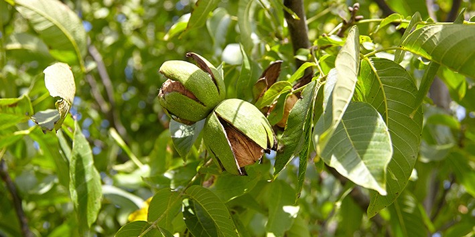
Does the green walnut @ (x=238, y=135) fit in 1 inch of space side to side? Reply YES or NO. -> NO
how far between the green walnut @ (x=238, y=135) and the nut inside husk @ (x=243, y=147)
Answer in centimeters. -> 0.9
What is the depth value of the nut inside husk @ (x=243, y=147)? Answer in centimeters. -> 48.0
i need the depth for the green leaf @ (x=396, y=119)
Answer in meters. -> 0.484
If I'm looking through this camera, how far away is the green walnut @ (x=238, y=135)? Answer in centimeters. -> 47.9
